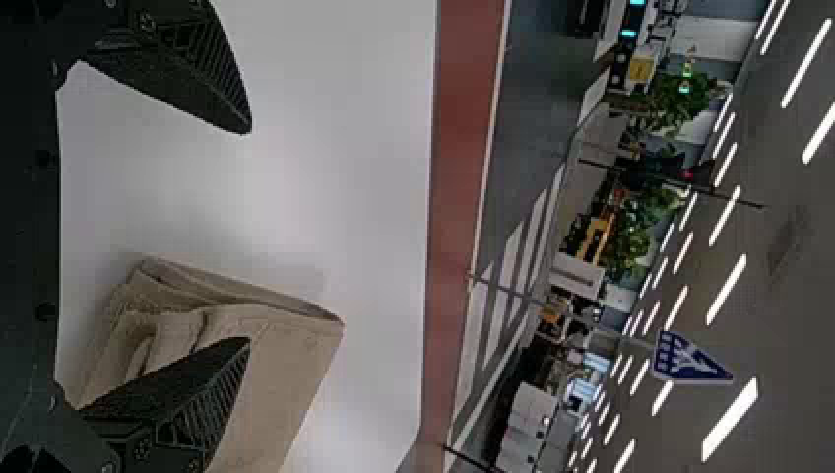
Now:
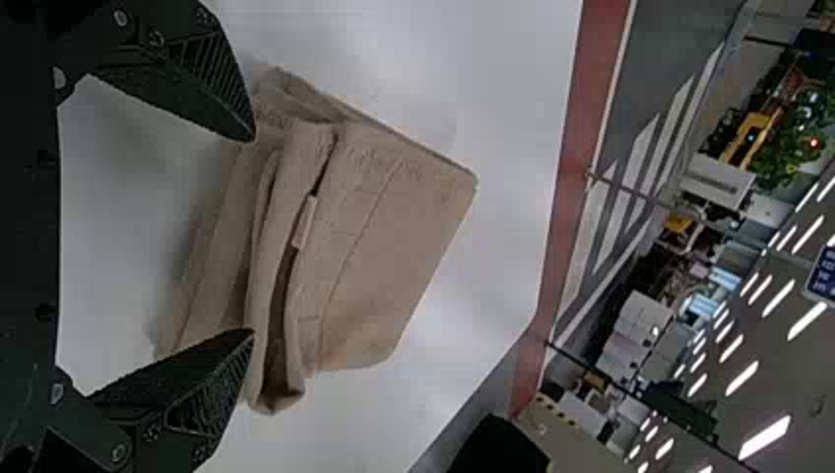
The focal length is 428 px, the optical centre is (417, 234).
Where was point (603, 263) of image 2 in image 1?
[491, 357]
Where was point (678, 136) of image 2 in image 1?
[541, 240]
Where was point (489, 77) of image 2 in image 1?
[354, 231]
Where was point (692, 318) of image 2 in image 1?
[576, 403]
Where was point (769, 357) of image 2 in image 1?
[641, 435]
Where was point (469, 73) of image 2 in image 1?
[335, 231]
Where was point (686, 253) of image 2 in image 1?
[562, 341]
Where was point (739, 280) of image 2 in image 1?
[608, 363]
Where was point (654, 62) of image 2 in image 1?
[513, 178]
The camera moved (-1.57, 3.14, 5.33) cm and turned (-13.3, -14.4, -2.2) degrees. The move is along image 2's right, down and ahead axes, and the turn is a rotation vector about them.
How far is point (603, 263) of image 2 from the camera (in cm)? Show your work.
Same point in image 1: (491, 357)
Lens distortion: small
With the camera's turn undone = (491, 357) rotated by (13.3, 14.4, 2.2) degrees = (601, 264)
Disparity in x = 601 - 603 = -2 px, too small to triangulate
Depth ≈ 544.1 cm
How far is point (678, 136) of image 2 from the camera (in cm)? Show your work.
Same point in image 1: (541, 240)
Lens distortion: small
With the camera's turn undone = (541, 240) rotated by (13.3, 14.4, 2.2) degrees = (677, 141)
Disparity in y = 141 - 136 = 5 px, too small to triangulate
Depth ≈ 528.7 cm
